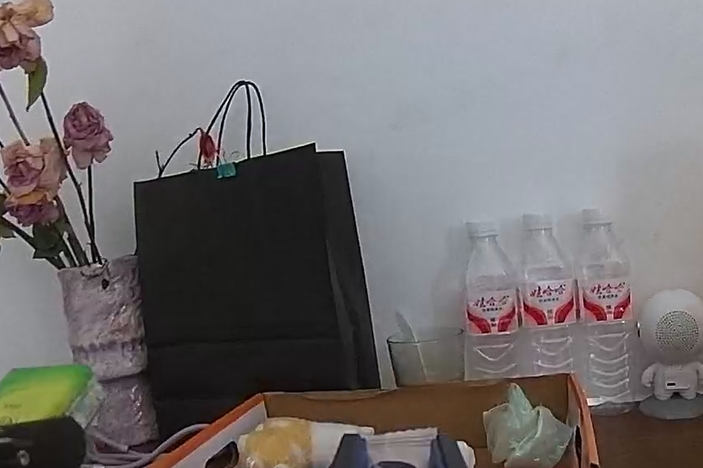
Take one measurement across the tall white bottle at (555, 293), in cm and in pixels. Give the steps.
Actual size ≈ 5.7 cm
Edges: (522, 293), (576, 293)
Size in the image = 576 - 522 = 54 px
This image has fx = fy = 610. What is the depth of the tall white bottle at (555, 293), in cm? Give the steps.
Depth = focal length × actual size / size in the image = 610 × 5.7 / 54 = 64.4 cm
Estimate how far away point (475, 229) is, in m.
0.647
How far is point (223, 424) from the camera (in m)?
0.547
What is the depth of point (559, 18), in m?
0.619
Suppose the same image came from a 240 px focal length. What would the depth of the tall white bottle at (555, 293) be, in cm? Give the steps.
Depth = focal length × actual size / size in the image = 240 × 5.7 / 54 = 25.3 cm
